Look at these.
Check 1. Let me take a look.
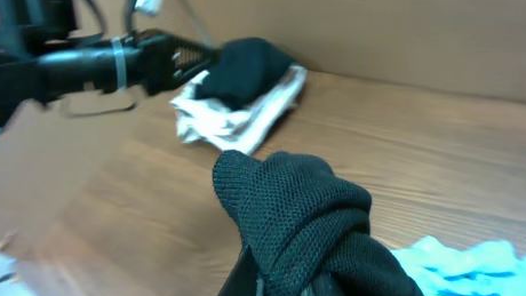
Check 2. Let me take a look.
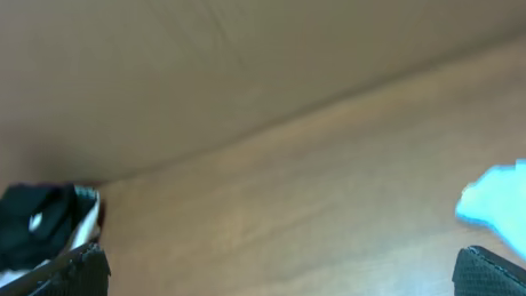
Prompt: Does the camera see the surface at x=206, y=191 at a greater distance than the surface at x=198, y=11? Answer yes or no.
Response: yes

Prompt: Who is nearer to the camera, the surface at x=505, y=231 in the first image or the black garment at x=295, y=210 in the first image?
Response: the black garment at x=295, y=210 in the first image

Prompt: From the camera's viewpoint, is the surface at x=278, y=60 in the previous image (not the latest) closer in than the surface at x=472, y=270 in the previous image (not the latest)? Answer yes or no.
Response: no

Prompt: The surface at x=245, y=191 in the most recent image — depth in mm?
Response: approximately 802 mm

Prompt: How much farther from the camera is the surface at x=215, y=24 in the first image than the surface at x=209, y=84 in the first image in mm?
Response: approximately 234 mm

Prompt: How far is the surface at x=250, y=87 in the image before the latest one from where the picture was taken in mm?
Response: approximately 818 mm

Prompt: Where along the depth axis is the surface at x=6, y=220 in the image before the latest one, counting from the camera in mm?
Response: approximately 945 mm

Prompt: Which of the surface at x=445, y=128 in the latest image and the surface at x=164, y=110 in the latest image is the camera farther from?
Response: the surface at x=164, y=110 in the latest image

